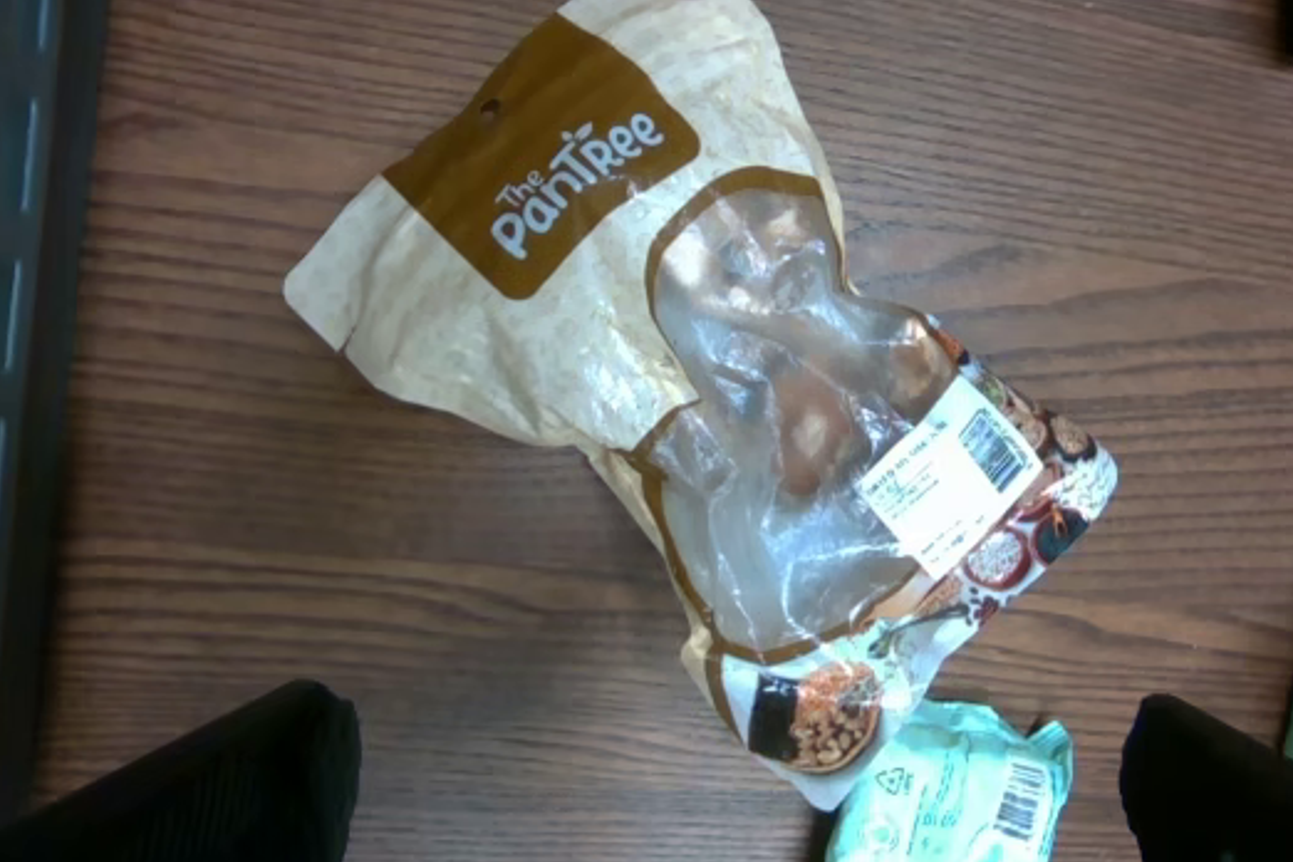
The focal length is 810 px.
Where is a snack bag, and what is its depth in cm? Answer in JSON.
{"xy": [573, 283], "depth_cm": 19.9}
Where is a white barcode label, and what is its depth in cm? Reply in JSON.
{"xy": [954, 476], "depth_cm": 23.3}
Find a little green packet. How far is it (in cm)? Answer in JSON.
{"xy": [947, 823], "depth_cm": 25.7}
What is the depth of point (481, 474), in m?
0.246
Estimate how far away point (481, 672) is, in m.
0.250
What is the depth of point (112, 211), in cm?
22.3
